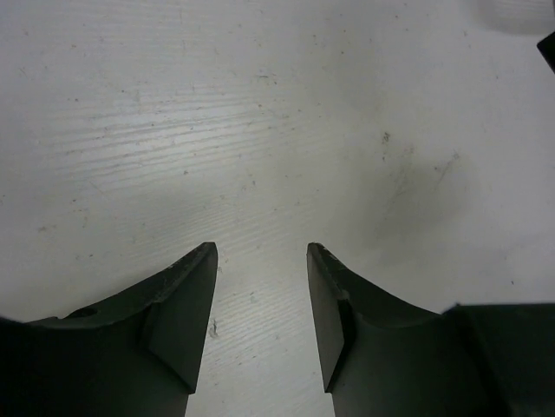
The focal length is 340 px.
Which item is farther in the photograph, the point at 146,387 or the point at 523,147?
the point at 523,147

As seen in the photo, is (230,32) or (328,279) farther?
(230,32)

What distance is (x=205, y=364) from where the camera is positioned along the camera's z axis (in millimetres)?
197

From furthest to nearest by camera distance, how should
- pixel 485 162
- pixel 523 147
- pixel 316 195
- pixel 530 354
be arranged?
pixel 523 147, pixel 485 162, pixel 316 195, pixel 530 354

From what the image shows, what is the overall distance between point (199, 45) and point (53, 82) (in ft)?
0.27

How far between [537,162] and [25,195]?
0.52 metres

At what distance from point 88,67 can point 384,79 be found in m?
0.22

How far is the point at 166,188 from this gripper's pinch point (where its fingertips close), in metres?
0.07

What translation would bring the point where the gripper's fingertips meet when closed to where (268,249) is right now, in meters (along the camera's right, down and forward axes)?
(0.003, 0.007, 0.071)

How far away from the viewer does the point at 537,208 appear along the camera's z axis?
1.346ft

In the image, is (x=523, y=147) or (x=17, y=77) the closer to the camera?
(x=17, y=77)

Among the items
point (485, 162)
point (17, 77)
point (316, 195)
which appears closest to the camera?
point (17, 77)

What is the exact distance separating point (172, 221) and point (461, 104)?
1.015 ft

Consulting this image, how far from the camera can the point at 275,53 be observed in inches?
8.93

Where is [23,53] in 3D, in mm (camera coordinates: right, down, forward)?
(-116, -75, 157)

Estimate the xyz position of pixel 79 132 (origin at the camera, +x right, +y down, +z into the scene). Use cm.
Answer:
(-9.6, -4.0, 16.7)

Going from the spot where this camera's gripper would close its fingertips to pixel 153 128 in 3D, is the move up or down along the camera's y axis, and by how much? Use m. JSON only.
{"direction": "up", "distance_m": 0.063}

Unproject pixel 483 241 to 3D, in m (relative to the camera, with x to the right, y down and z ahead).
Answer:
(0.221, 0.029, 0.348)

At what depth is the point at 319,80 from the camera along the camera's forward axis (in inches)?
9.66

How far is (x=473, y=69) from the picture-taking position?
1.148ft

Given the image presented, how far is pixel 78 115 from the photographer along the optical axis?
168 mm

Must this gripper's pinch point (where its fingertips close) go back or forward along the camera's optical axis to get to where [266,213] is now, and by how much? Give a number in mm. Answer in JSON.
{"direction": "forward", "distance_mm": 70}

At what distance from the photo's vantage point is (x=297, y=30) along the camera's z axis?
23.7cm

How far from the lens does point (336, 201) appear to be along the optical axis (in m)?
0.25

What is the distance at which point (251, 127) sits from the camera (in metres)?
0.22

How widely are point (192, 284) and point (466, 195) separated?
318 mm
